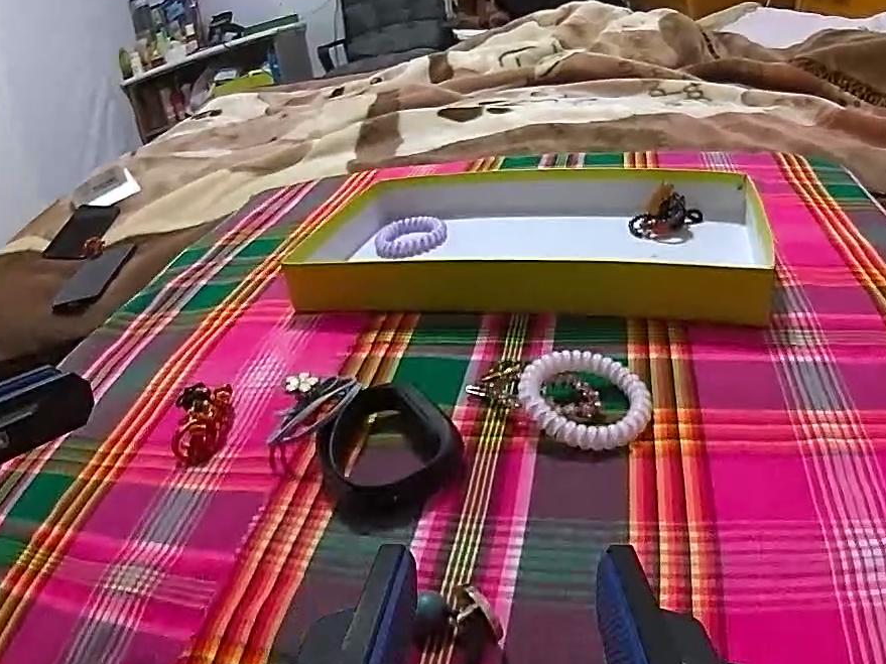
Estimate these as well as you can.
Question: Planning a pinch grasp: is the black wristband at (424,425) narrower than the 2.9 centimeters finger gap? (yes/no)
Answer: No.

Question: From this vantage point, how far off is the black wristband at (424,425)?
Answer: Around 248 millimeters.

